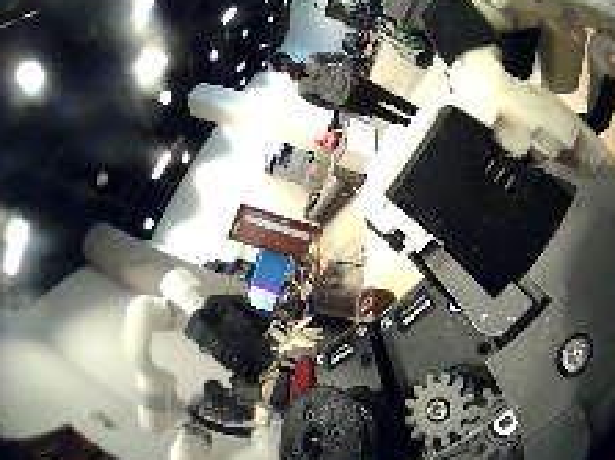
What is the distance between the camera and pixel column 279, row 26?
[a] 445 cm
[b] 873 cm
[a] 445 cm
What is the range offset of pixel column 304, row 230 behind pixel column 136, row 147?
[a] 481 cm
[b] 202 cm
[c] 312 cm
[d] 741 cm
[b] 202 cm
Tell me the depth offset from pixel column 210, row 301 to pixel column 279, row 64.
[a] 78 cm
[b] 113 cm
[b] 113 cm
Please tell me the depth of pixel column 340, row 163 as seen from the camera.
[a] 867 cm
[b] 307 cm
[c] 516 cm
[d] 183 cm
[b] 307 cm
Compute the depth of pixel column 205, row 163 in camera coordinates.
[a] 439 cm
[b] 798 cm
[a] 439 cm
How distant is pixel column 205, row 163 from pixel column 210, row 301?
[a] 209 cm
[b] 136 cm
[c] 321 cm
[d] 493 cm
[d] 493 cm
